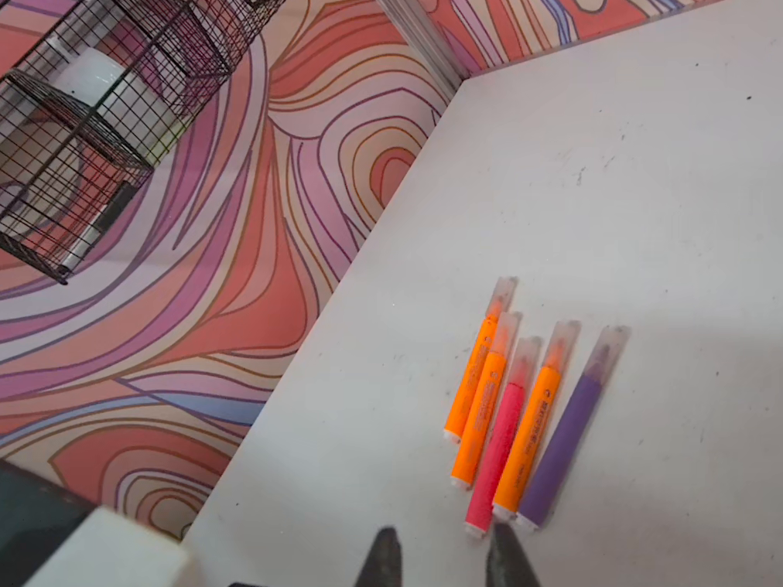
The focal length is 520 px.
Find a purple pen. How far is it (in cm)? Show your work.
Position in the image: (571, 427)
Edge pixels: (526, 525), (619, 327)
Span in pixels = sqrt((619 - 526)**2 + (525 - 327)**2) = 219 px
True span ~ 13.6 cm
Distance from the camera = focal length * true span / span in pixels = 520 * 13.6 / 219 = 32.3 cm
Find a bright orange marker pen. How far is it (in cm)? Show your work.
Position in the image: (499, 305)
Edge pixels: (449, 439), (508, 277)
Span in pixels = sqrt((508 - 449)**2 + (439 - 277)**2) = 172 px
True span ~ 14.0 cm
Distance from the camera = focal length * true span / span in pixels = 520 * 14.0 / 172 = 42.3 cm
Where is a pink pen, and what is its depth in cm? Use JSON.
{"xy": [524, 360], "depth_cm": 39.8}
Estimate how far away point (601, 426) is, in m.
0.333
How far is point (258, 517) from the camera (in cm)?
50.2
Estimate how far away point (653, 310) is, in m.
0.358
